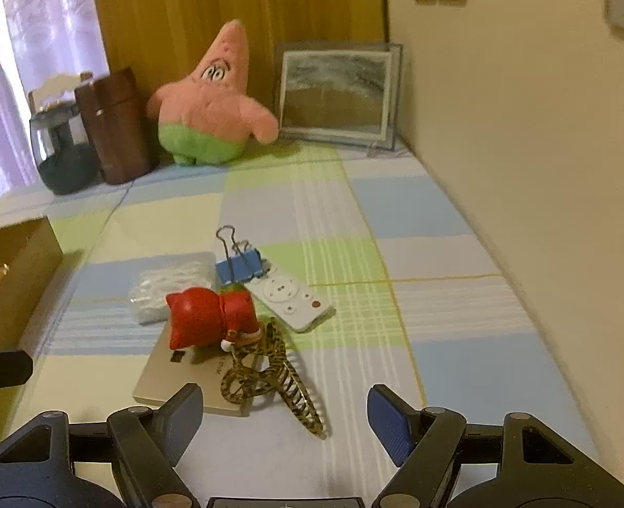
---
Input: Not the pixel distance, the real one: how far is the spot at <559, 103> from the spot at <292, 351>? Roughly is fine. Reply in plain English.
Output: The distance separating the spot at <559, 103> and the spot at <292, 351> is roughly 285 millimeters.
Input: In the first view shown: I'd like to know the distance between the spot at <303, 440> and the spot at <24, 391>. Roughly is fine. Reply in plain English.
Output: Going straight from the spot at <303, 440> to the spot at <24, 391> covers 261 millimeters.
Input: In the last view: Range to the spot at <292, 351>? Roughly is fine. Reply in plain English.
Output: Relative to the camera, the spot at <292, 351> sits at a depth of 295 millimeters.
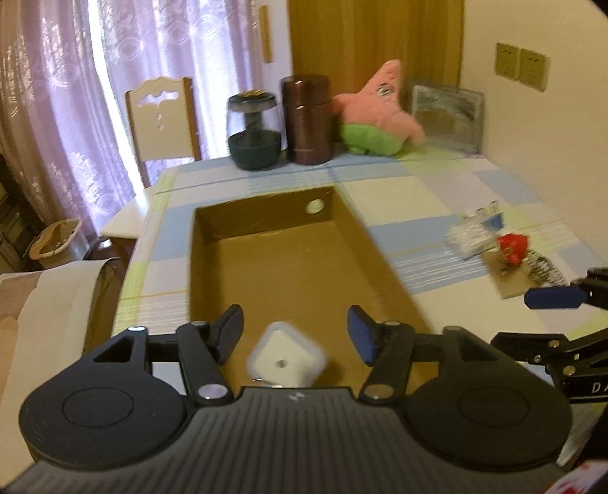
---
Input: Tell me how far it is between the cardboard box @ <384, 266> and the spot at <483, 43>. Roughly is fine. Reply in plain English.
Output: The 3D distance between the cardboard box @ <384, 266> and the spot at <483, 43> comes to 706 millimeters.
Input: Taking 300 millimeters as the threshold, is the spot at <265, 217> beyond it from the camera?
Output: Yes.
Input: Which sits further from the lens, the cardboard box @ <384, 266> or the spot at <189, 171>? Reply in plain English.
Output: Of the spot at <189, 171> and the cardboard box @ <384, 266>, the one farther from the camera is the spot at <189, 171>.
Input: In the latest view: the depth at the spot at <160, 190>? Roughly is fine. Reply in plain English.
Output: The distance between the lens and the spot at <160, 190> is 566 millimeters.
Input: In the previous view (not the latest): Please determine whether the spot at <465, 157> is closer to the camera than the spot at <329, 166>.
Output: Yes.
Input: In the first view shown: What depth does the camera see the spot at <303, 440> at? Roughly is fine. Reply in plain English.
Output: Looking through the camera, the spot at <303, 440> is about 232 millimeters away.
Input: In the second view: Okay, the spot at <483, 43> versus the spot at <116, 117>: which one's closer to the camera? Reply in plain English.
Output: Between the spot at <483, 43> and the spot at <116, 117>, the one closer to the camera is the spot at <483, 43>.
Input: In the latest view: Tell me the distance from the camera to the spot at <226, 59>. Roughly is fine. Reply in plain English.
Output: From the look of it, the spot at <226, 59> is 1185 millimeters from the camera.
